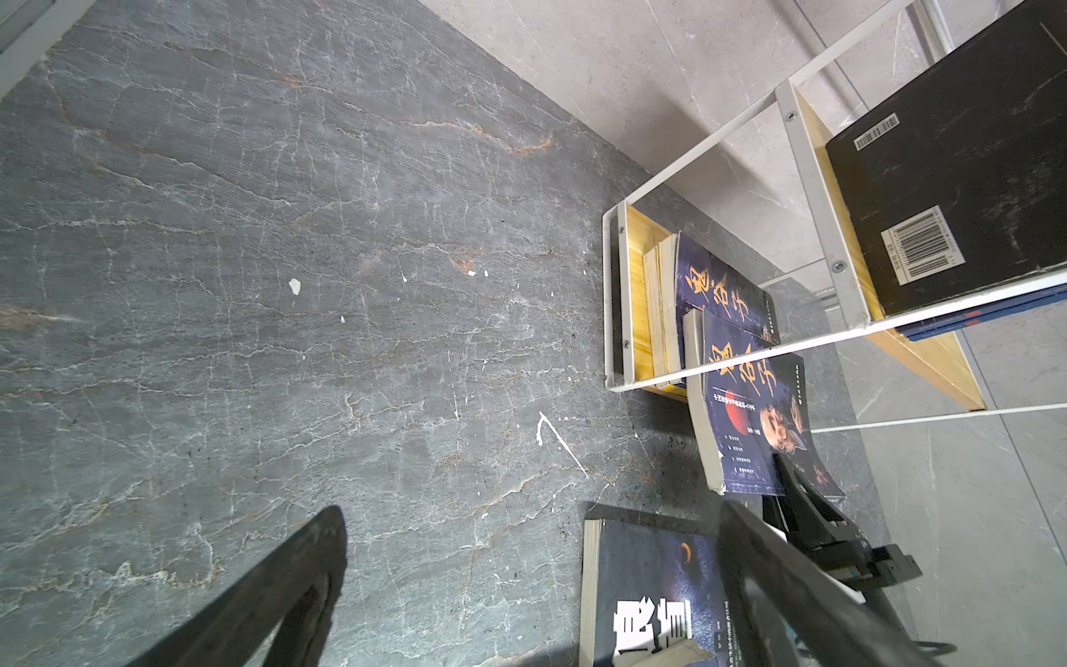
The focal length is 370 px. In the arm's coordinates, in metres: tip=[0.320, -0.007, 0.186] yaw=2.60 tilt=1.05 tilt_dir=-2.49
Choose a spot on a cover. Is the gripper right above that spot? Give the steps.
Cover: pixel (753, 394)
Spot straight below the gripper: (378, 525)
Error right in the picture: about 0.300 m
Error up in the picture: about 0.100 m
Picture right, in the arm's axes = (cos(yaw), sin(yaw)) = (cos(2.60), sin(2.60)) = (-0.857, 0.516)
Picture up, in the arm's axes = (-sin(yaw), cos(yaw)) = (-0.516, -0.857)
Move = error right * picture right + error up * picture up = 0.300 * (-0.857, 0.516) + 0.100 * (-0.516, -0.857) = (-0.309, 0.069) m
Target = tip + move = (0.320, -0.007) + (-0.309, 0.069) = (0.011, 0.062) m
Distance to move = sqrt((-0.309)^2 + 0.069^2) = 0.317 m
Lined up (within 0.02 m)? 0.317 >= 0.02, so no
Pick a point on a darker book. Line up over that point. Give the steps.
Darker book: pixel (950, 165)
Spot straight below the gripper: (378, 525)
Error right in the picture: about 0.230 m
Error up in the picture: about 0.175 m
Picture right, in the arm's axes = (cos(yaw), sin(yaw)) = (cos(2.60), sin(2.60)) = (-0.857, 0.516)
Picture up, in the arm's axes = (-sin(yaw), cos(yaw)) = (-0.516, -0.857)
Move = error right * picture right + error up * picture up = 0.230 * (-0.857, 0.516) + 0.175 * (-0.516, -0.857) = (-0.287, -0.031) m
Target = tip + move = (0.320, -0.007) + (-0.287, -0.031) = (0.033, -0.038) m
Distance to move = sqrt((-0.287)^2 + (-0.031)^2) = 0.289 m
Lined up before moving (within 0.02 m)? 0.289 >= 0.02, so no
